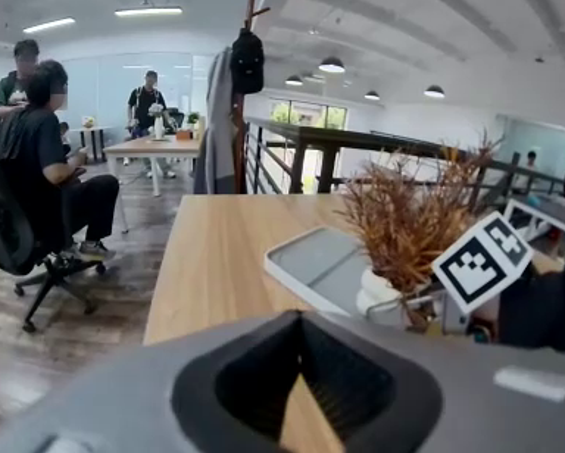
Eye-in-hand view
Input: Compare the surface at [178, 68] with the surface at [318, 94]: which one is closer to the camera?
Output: the surface at [178, 68]
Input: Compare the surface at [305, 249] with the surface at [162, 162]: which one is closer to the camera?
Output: the surface at [305, 249]
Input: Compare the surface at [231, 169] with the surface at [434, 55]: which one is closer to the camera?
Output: the surface at [231, 169]
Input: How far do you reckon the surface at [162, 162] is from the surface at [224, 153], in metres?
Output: 2.83 m
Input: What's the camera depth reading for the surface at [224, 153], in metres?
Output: 0.98 m
